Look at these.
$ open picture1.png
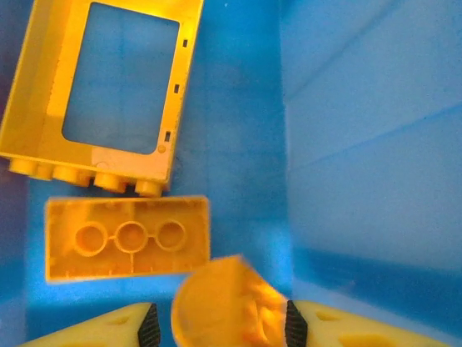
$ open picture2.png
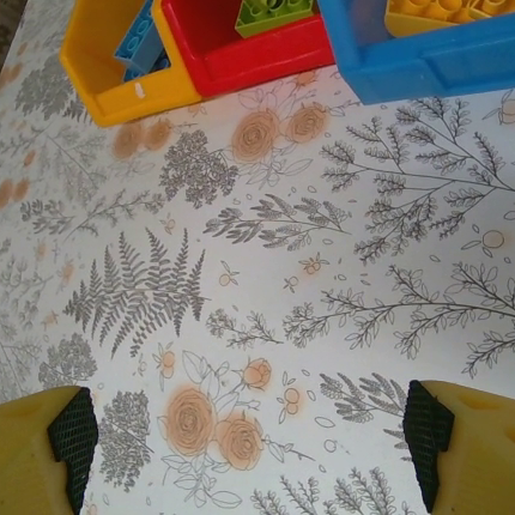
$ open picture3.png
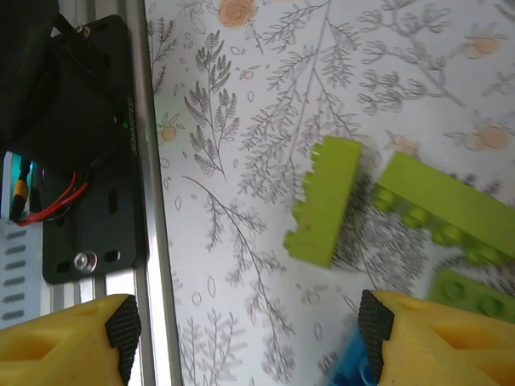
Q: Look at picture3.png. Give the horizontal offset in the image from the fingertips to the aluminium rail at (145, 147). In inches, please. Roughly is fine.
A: 3 inches left.
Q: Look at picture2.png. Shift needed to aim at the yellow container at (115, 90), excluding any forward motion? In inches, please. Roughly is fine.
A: Correction is 4 inches left and 0 inches up.
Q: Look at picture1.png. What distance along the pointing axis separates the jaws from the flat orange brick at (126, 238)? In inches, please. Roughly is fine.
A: It's 2 inches.
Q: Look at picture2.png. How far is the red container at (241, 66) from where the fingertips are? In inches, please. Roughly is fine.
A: About 10 inches.
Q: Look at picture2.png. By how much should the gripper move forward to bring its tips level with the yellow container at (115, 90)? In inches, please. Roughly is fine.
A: About 13 inches.
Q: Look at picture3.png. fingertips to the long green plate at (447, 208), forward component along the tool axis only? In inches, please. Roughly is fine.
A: Around 2 inches forward.
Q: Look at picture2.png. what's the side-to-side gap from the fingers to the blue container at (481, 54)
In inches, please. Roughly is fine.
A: Around 4 inches right.
